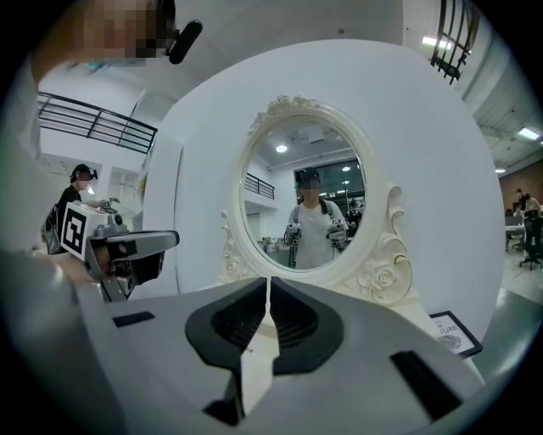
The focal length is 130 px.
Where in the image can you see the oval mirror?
[305,195]

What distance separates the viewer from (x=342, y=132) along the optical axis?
1.103ft

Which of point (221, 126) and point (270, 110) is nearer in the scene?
point (270, 110)

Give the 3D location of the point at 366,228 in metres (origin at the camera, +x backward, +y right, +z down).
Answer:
(-0.284, 0.241, 0.036)

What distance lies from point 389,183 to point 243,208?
0.501m

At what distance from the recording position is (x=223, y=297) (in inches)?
2.70

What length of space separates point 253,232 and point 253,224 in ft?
0.101

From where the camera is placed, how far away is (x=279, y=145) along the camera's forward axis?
1.561ft

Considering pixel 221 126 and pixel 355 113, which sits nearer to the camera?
pixel 355 113

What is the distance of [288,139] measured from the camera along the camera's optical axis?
456 millimetres

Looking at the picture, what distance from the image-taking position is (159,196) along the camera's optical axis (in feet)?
2.601

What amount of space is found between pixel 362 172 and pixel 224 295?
0.411 metres

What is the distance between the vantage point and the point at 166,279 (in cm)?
78.5

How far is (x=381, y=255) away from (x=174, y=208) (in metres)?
1.255

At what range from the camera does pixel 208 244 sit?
0.642m

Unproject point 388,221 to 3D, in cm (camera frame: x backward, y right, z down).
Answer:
(-25.3, 28.9, 1.6)

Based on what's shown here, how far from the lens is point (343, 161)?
13.91 inches

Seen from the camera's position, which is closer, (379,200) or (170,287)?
(379,200)
